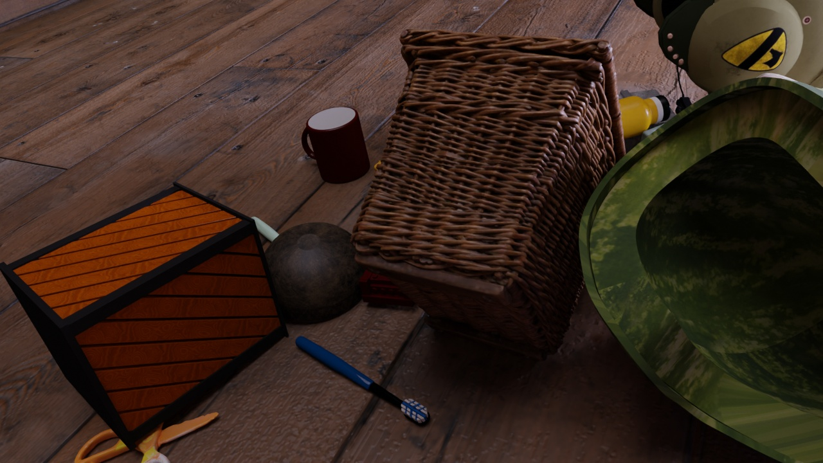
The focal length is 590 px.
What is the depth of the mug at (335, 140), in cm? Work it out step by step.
Edges: (325, 109), (343, 183)
Physical span parallel to the image plane ≈ 10.8 cm
Span in the image = √((343 − 325)² + (183 − 109)²) = 76 px
Depth = focal length × physical span ÷ span in the image = 590 × 10.8 ÷ 76 = 83.8 cm
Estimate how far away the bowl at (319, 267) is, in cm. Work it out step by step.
Edges: (313, 222), (313, 323)
Physical span parallel to the image plane ≈ 10.8 cm
Span in the image = 323 − 222 = 101 px
Depth = focal length × physical span ÷ span in the image = 590 × 10.8 ÷ 101 = 63.1 cm
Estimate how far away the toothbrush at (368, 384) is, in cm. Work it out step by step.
Edges: (298, 336), (429, 421)
Physical span parallel to the image plane ≈ 14.1 cm
Span in the image = √((429 − 298)² + (421 − 336)²) = 156 px
Depth = focal length × physical span ÷ span in the image = 590 × 14.1 ÷ 156 = 53.3 cm
